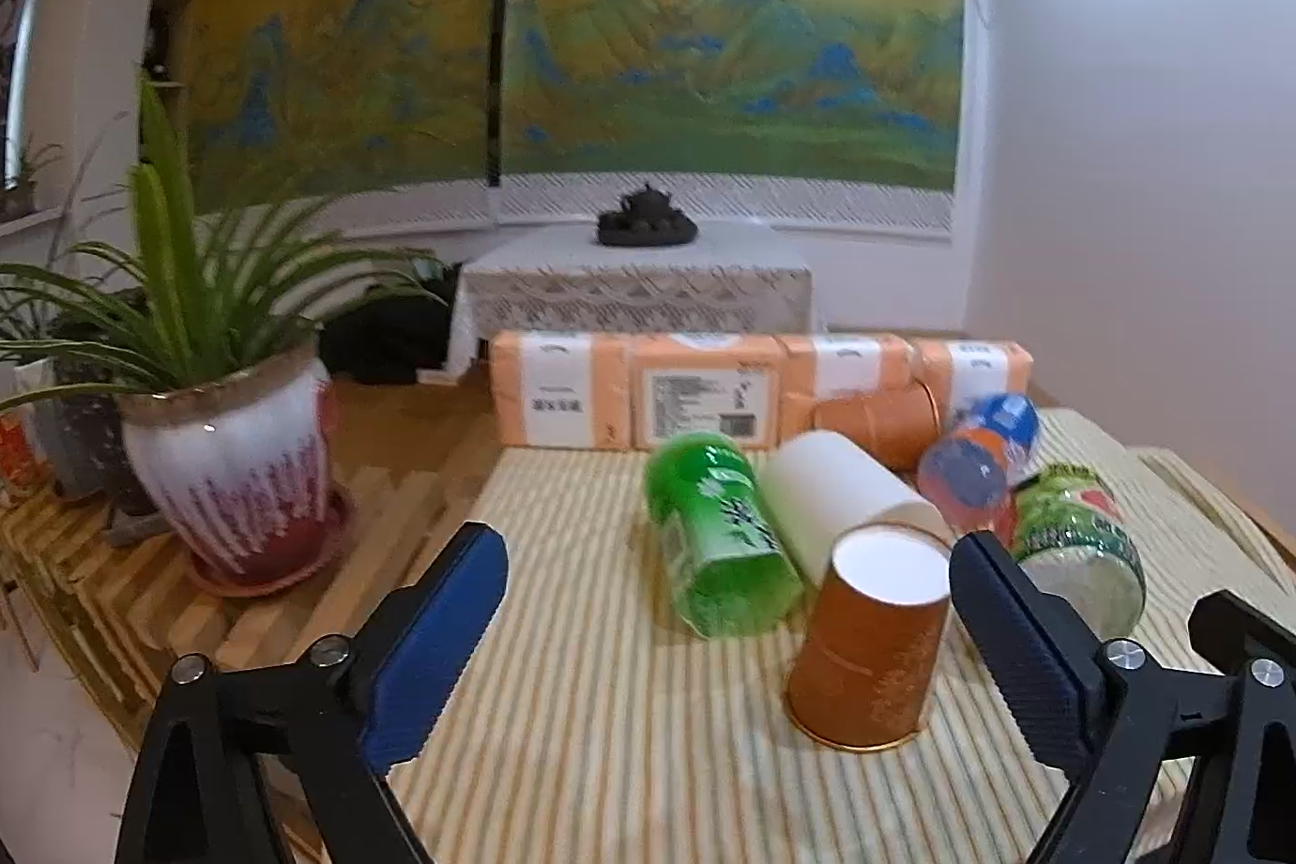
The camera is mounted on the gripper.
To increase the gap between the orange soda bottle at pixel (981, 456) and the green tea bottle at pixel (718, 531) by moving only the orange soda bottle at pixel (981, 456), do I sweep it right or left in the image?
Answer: Right
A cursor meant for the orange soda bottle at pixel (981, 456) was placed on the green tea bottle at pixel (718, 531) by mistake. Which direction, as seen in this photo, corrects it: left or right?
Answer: Right
